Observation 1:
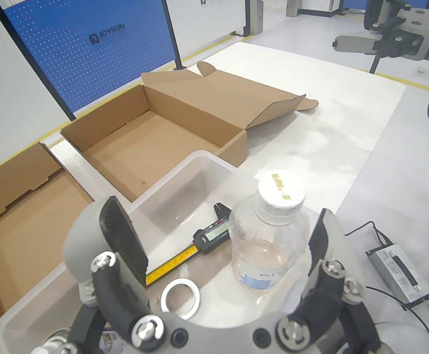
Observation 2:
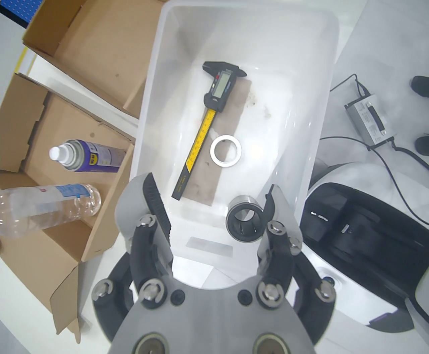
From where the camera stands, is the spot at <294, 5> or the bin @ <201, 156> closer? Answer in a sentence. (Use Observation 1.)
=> The bin @ <201, 156> is nearer.
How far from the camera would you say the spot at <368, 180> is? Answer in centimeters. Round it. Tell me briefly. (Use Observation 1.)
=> Estimated at 119 cm.
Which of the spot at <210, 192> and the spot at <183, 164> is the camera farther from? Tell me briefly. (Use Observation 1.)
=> The spot at <210, 192>, I'd say.
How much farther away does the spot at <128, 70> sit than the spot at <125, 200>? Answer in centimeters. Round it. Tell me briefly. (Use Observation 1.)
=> Around 198 cm, I think.
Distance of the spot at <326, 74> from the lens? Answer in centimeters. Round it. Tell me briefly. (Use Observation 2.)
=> Close to 16 cm.
